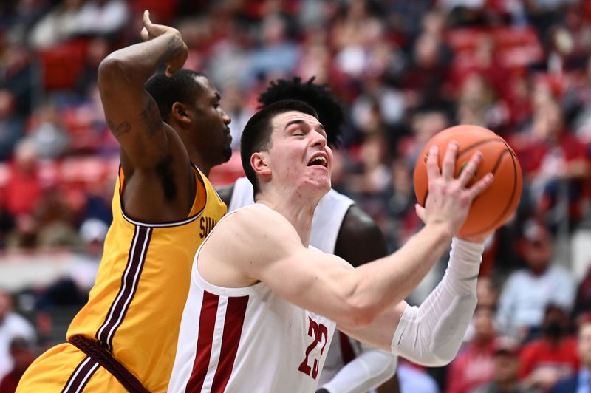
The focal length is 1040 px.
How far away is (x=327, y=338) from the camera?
3930 mm

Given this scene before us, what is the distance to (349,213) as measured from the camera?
5270mm

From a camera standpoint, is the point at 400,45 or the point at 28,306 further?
the point at 400,45

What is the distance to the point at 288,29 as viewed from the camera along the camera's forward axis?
56.3 feet

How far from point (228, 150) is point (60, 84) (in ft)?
46.0

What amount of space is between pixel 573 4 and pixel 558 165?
4398 millimetres

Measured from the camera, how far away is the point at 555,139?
36.0 ft

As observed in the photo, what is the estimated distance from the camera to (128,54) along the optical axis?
12.9 feet

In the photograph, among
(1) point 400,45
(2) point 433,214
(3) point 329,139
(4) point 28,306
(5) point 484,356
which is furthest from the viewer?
(1) point 400,45

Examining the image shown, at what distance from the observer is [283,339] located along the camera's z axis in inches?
145

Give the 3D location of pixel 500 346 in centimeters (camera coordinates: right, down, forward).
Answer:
(166, 121, 842)

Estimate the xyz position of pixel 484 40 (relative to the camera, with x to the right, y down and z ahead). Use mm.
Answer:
(2510, -2068, 13859)

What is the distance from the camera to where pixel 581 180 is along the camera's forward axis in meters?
10.3

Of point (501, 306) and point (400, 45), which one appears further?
point (400, 45)

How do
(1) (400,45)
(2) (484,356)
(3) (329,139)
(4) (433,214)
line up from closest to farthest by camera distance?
1. (4) (433,214)
2. (3) (329,139)
3. (2) (484,356)
4. (1) (400,45)

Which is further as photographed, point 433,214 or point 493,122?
point 493,122

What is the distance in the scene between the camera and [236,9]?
18734 mm

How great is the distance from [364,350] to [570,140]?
6.24 metres

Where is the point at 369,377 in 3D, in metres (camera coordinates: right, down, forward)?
(0.36, 0.88, 5.07)

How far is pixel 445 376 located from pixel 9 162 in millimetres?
8910

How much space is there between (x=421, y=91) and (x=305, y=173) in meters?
10.3

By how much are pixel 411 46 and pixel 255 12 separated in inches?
172

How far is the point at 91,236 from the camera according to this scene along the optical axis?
40.3 feet
